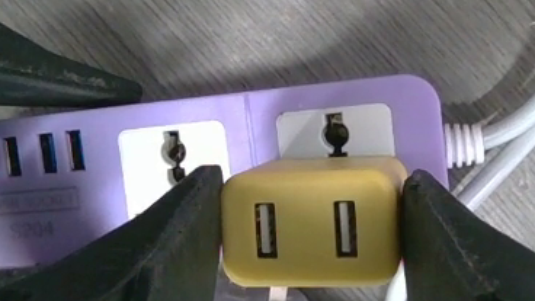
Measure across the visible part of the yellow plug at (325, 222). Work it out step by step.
Actual span ≈ 3.7 cm
Endpoints: (223, 222), (397, 222)
Apparent span = 397 − 223 = 174 px
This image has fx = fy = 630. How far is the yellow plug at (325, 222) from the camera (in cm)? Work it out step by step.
Depth = focal length × actual span / apparent span = 630 × 3.7 / 174 = 13.4 cm
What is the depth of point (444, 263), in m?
0.093
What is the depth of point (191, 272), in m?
0.112
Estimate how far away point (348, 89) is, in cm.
17.9
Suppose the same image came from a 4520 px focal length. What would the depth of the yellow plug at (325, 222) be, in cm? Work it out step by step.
Depth = focal length × actual span / apparent span = 4520 × 3.7 / 174 = 96.1 cm
